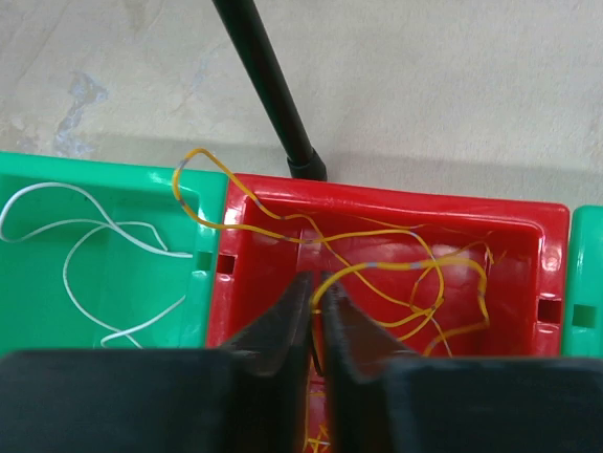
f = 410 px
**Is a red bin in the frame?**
yes

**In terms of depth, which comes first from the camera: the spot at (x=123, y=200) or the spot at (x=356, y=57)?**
the spot at (x=123, y=200)

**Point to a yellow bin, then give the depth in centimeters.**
This photo doesn't show any yellow bin.

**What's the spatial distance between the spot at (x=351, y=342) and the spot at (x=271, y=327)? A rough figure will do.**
2 cm

